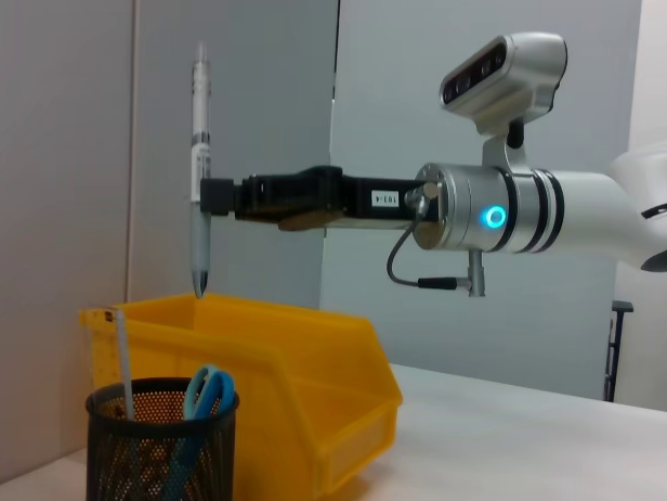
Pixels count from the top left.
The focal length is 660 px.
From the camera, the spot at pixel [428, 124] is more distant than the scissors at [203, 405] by 534mm.
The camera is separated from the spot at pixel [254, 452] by 446mm.
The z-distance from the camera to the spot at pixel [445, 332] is 922mm.
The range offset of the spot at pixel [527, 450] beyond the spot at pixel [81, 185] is 89mm.
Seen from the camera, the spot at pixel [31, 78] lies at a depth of 473mm.
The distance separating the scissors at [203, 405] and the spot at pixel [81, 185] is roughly 239mm.
